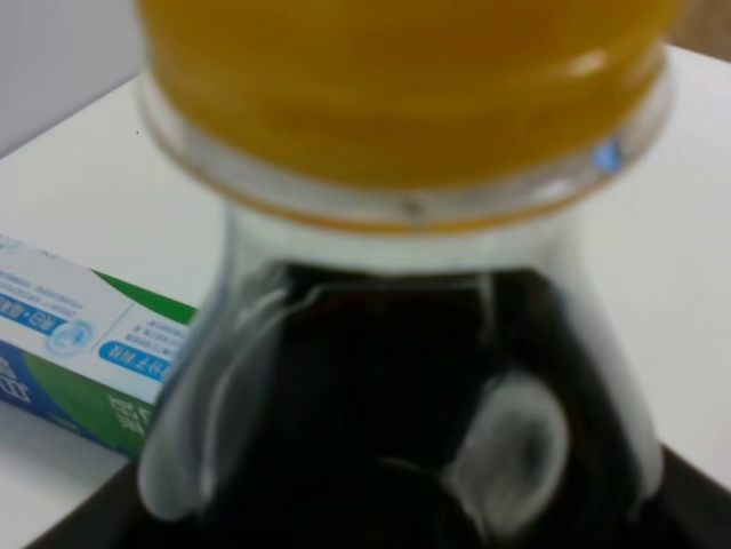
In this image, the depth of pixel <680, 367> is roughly 30cm.
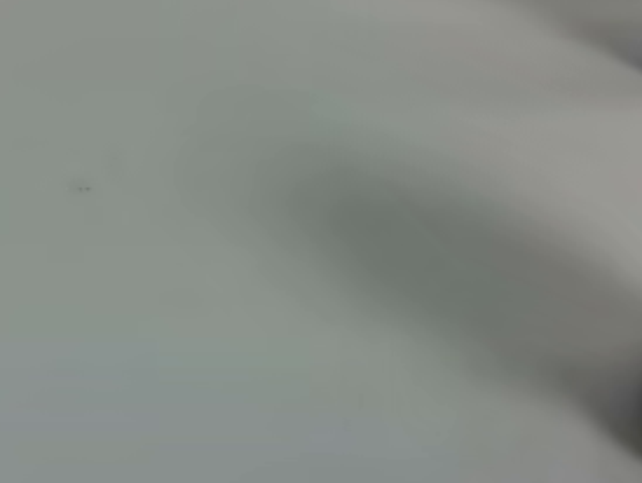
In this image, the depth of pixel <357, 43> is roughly 53cm.
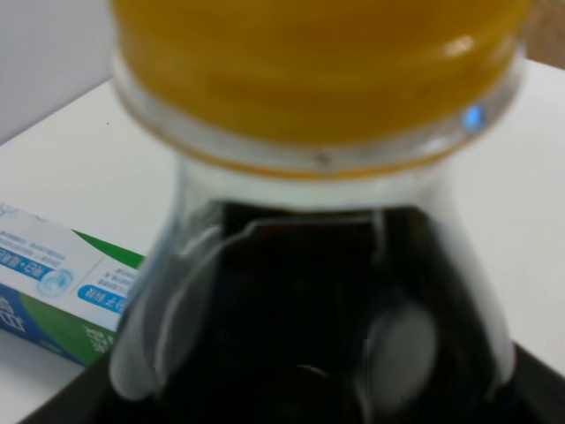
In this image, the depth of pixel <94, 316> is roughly 22cm.
